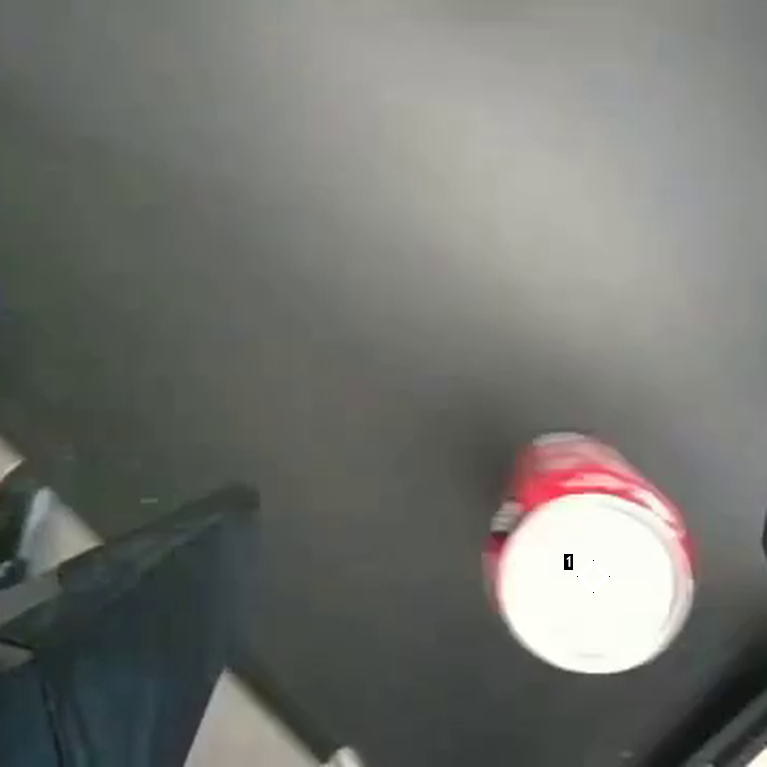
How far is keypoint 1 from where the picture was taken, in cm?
Its depth is about 20.6 centimeters.
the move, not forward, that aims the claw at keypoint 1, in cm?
That's 3.2 centimeters right and 6.9 centimeters down.
